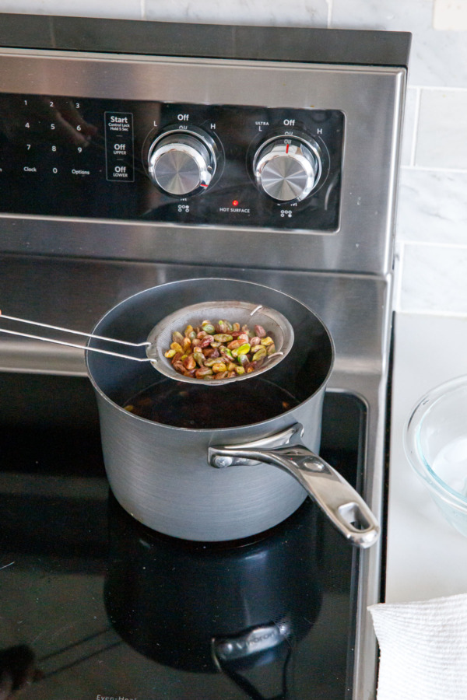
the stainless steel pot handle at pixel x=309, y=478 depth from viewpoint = 80.4 centimeters
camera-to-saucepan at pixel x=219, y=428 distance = 88.8 centimeters
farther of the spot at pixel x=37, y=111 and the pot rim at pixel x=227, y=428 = The spot at pixel x=37, y=111
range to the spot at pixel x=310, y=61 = 106.1 centimeters
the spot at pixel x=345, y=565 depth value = 92.1 centimeters
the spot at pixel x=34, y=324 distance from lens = 112.3 centimeters
